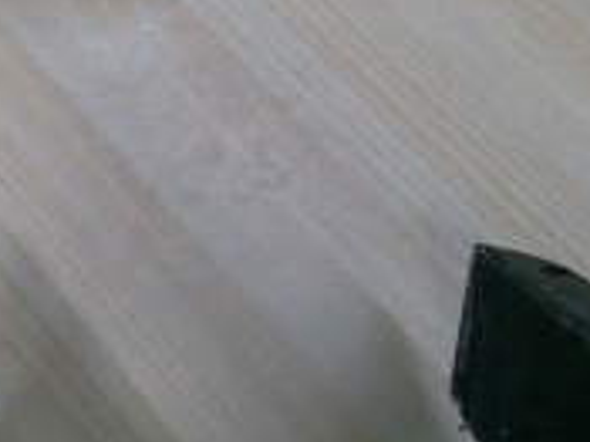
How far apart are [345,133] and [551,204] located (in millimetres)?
36

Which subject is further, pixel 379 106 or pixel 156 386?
pixel 379 106

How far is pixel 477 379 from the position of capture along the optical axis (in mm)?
99

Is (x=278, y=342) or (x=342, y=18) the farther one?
(x=342, y=18)

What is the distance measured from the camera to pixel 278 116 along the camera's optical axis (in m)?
0.13

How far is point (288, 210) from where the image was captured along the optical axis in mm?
124

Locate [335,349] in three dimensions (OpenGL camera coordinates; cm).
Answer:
(0.6, -2.0, -11.8)

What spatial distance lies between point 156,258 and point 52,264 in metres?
0.02

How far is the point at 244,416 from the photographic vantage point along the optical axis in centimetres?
11.3

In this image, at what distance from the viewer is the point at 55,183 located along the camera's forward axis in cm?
11.7

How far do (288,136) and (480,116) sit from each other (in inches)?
1.33

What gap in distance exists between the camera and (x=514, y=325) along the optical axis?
0.291 ft

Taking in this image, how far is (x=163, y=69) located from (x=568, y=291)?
75mm

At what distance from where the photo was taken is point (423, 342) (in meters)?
0.12

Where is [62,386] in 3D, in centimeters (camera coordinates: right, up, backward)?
(-3.6, -2.5, -10.8)

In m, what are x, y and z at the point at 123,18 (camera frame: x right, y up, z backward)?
(-0.031, 0.036, -0.129)

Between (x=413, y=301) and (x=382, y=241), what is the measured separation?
0.01 meters

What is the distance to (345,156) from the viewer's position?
5.07 inches

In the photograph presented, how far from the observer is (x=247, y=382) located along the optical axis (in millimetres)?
114

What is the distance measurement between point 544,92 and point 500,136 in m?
0.01
